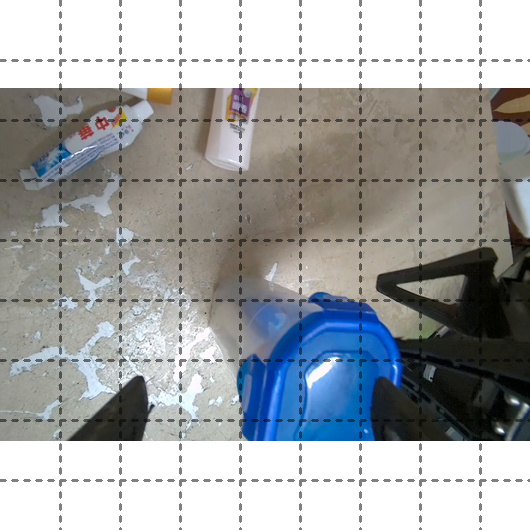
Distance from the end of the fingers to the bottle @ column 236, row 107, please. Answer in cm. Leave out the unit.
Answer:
20.2
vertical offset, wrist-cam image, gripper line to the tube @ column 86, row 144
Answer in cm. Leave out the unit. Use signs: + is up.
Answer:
6.3
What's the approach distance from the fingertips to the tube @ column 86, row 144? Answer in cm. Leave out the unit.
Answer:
13.7
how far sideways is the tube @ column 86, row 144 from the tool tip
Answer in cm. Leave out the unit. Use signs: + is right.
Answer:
-12.4
